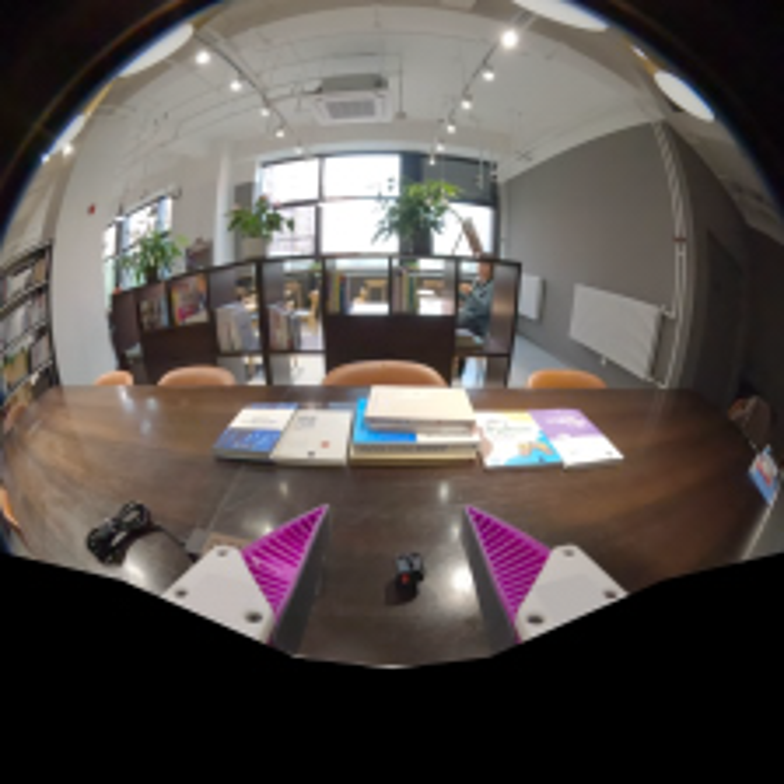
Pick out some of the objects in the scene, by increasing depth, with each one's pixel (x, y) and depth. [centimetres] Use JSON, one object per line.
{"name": "small black object", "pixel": [407, 568], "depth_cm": 34.9}
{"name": "book", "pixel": [365, 442], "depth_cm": 62.4}
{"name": "book", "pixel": [467, 456], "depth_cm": 62.9}
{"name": "book", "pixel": [253, 435], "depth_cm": 66.0}
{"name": "book", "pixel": [579, 442], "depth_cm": 67.1}
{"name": "book", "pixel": [390, 407], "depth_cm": 68.5}
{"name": "book", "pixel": [313, 435], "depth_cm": 69.6}
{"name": "book", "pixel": [509, 439], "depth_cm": 70.4}
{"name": "orange chair", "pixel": [201, 376], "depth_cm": 105.1}
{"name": "orange chair", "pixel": [362, 372], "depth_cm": 106.5}
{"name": "orange chair", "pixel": [544, 379], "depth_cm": 109.1}
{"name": "green potted plant", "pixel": [421, 208], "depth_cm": 153.9}
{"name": "green potted plant", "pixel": [257, 225], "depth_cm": 172.9}
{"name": "white radiator", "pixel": [624, 330], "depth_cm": 244.7}
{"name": "white radiator", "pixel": [530, 302], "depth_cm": 471.8}

